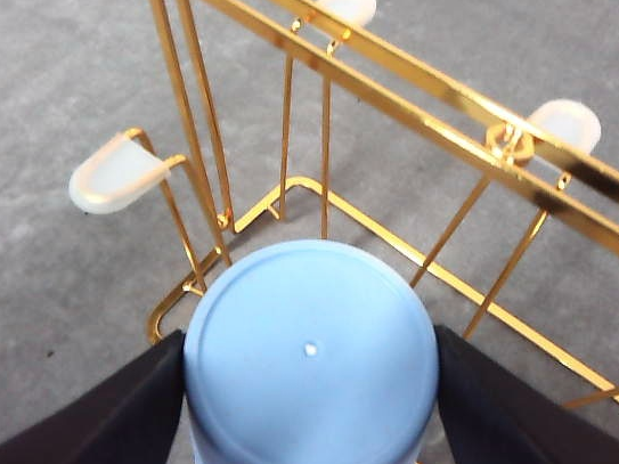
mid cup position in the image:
(310, 368)
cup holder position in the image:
(390, 65)
